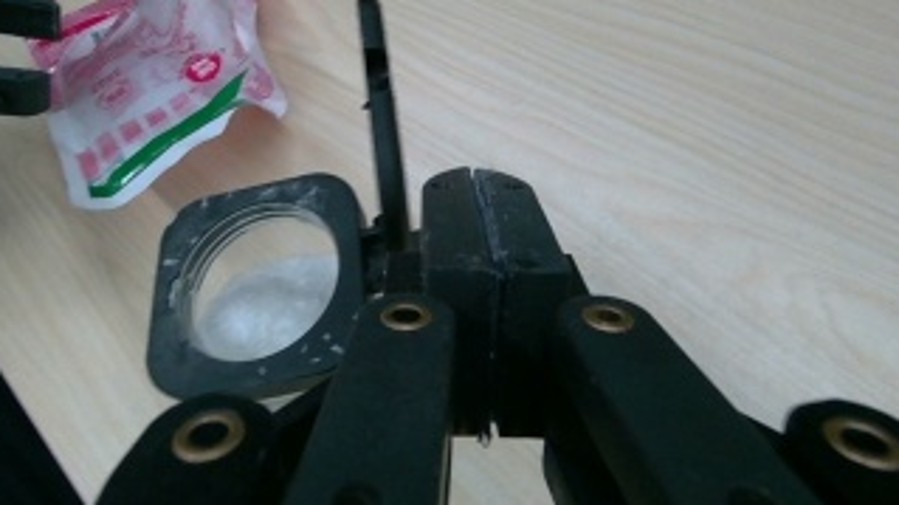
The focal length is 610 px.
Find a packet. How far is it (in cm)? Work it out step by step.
Location: (156, 60)
Edges: (52, 131), (253, 30)
Span in pixels = √((253 − 52)² + (131 − 30)²) = 225 px
Real span ≈ 11.7 cm
Depth = focal length × real span ÷ span in pixels = 610 × 11.7 ÷ 225 = 31.7 cm
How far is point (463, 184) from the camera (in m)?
0.117
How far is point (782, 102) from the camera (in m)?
0.296
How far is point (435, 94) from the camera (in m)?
0.337
